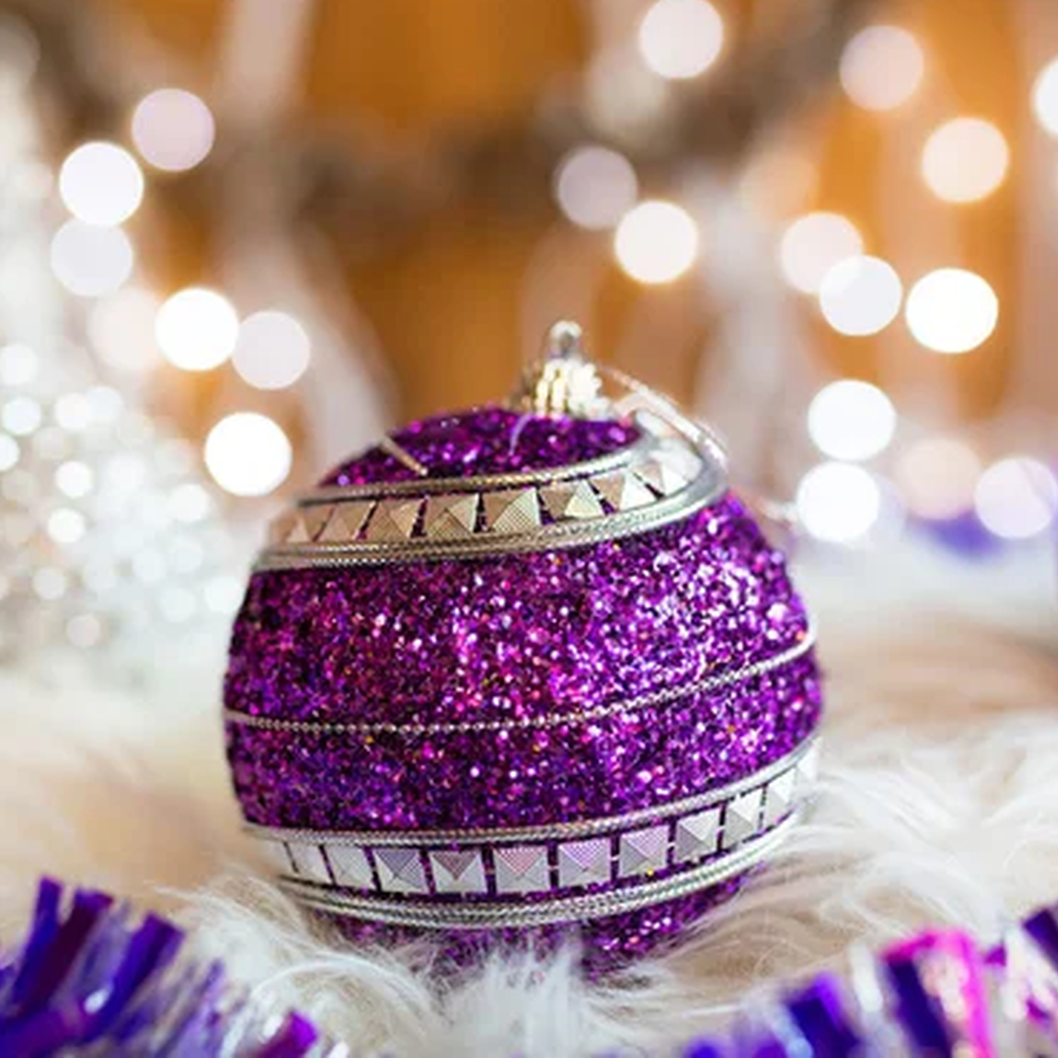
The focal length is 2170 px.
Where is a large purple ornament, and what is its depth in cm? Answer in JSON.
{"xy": [520, 678], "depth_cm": 29.3}
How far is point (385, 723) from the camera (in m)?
0.29
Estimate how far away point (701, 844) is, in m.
0.30
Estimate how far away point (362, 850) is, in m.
0.30
